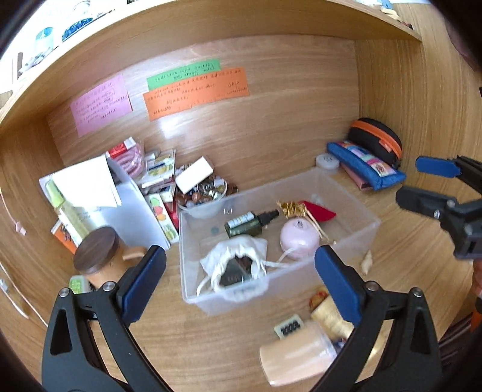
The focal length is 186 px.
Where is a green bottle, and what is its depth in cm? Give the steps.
Pixel: (247, 225)
Edges: (224, 226), (270, 222)
Apparent span = √((270 - 224)² + (226 - 222)²) = 46 px
Real span ≈ 7.8 cm
Depth = focal length × real span / apparent span = 186 × 7.8 / 46 = 31.5 cm
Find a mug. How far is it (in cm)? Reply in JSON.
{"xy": [100, 257], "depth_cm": 17.6}
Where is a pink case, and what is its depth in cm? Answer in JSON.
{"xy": [300, 243], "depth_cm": 24.6}
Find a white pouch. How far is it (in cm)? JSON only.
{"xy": [235, 265], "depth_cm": 20.7}
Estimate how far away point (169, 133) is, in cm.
34.7
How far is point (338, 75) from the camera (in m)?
0.345
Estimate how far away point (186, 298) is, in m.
0.167
